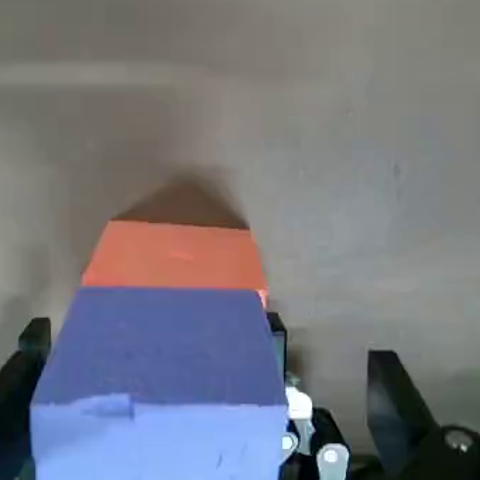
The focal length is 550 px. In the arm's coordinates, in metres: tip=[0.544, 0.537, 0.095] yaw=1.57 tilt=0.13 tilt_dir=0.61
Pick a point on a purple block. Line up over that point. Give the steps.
Purple block: pixel (158, 401)
Where the gripper would land: (210, 354)
Error right in the image ≈ -0.011 m
Error up in the image ≈ 0.015 m, after correcting for the viewing angle (in raw pixels, the point is below the landing spot)
Image right, in the arm's axes = (cos(yaw), sin(yaw)) = (cos(1.57), sin(1.57)) = (0.001, 1.000)
Image up, in the arm's axes = (-sin(yaw), cos(yaw)) = (-1.000, 0.001)
Move = error right × image right + error up × image up = -0.011 × (0.001, 1.000) + 0.015 × (-1.000, 0.001) = (-0.015, -0.011) m
Goal = tip + move = (0.544, 0.537) + (-0.015, -0.011) = (0.529, 0.526) m
Length of the move = √((-0.015)² + (-0.011)²) = 0.019 m
Lined up before the move (within 0.02 m)? 0.019 < 0.02, so yes
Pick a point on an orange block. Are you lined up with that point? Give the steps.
Orange block: pixel (136, 253)
Where the gripper would land: (210, 354)
Error right in the image ≈ -0.025 m
Error up in the image ≈ 0.013 m
Image right, in the arm's axes = (cos(yaw), sin(yaw)) = (cos(1.57), sin(1.57)) = (0.001, 1.000)
Image up, in the arm's axes = (-sin(yaw), cos(yaw)) = (-1.000, 0.001)
Move = error right × image right + error up × image up = -0.025 × (0.001, 1.000) + 0.013 × (-1.000, 0.001) = (-0.013, -0.025) m
Goal = tip + move = (0.544, 0.537) + (-0.013, -0.025) = (0.531, 0.512) m
Length of the move = √((-0.013)² + (-0.025)²) = 0.028 m
Lined up (within 0.02 m)? 0.028 ≥ 0.02, so no
